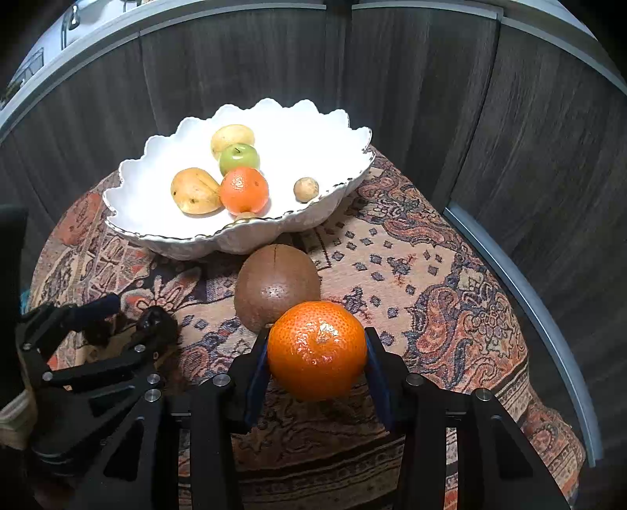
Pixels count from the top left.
Measured across, the tangerine comes to 4 centimeters.
The estimated depth of the tangerine from the camera is 9 centimeters.
